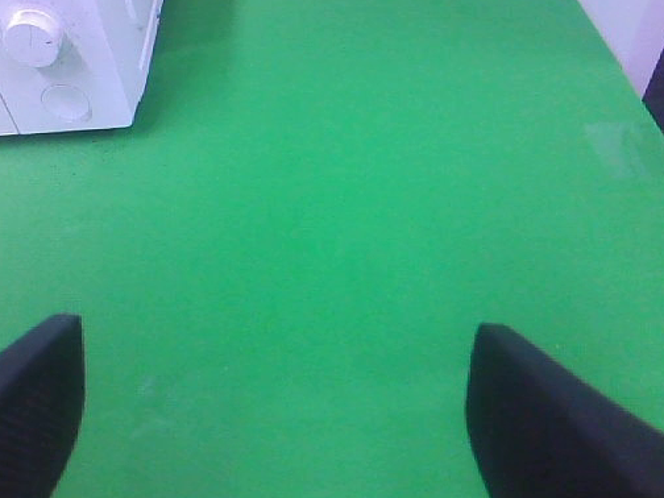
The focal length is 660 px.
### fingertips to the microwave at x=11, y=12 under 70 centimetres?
Yes.

